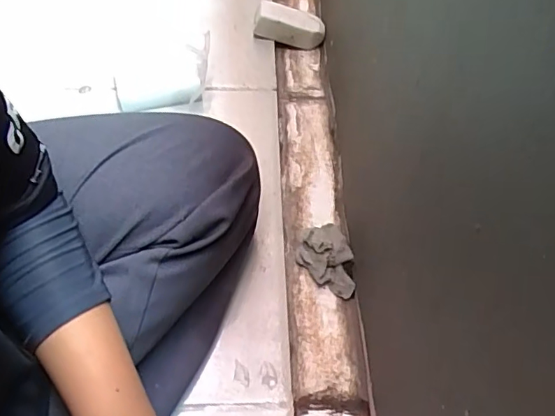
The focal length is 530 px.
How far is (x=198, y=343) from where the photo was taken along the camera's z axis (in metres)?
0.496

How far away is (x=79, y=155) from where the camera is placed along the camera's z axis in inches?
17.30

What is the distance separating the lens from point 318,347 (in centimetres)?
53.4

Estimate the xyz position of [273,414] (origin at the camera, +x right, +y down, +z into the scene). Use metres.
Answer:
(-0.004, 0.190, 0.483)

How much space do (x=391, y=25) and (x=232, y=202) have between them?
278 mm

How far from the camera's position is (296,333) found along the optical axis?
1.763ft

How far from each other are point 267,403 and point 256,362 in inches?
1.53

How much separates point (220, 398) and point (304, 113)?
370 mm

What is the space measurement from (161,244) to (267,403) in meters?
0.185

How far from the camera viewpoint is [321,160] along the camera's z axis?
649 mm

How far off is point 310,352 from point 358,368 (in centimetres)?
5.1

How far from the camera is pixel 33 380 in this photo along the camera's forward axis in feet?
1.239

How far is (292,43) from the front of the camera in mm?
731

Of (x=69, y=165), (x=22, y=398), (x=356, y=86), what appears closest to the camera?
(x=22, y=398)

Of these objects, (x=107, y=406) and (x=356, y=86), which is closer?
(x=107, y=406)

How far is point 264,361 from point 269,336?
25 millimetres

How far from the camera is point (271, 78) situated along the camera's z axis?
2.273ft

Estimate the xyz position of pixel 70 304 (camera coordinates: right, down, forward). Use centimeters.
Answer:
(-14.3, 6.7, 36.3)

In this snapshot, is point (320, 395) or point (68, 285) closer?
point (68, 285)

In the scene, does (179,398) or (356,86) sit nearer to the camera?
(179,398)

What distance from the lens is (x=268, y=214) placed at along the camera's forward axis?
58.3cm

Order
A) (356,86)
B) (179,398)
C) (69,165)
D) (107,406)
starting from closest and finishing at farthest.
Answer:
(107,406)
(69,165)
(179,398)
(356,86)

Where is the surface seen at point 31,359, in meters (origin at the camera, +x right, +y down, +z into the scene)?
(-0.170, 0.105, 0.364)
